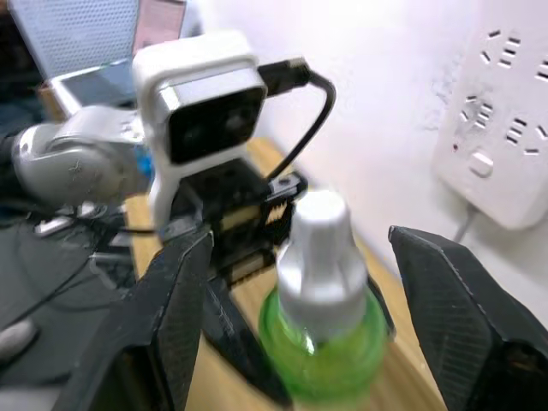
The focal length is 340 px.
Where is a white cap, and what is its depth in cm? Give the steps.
Position in the image: (322, 270)
Endpoints: (277, 268), (364, 262)
Span in the image = √((364 − 277)² + (268 − 262)²) = 87 px
Real span ≈ 2.4 cm
Depth = focal length × real span / span in the image = 340 × 2.4 / 87 = 9.4 cm
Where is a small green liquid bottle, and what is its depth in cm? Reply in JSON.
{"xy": [322, 325], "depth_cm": 9.6}
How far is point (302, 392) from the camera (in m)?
0.109
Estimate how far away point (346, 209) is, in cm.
8.1
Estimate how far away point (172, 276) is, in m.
0.073
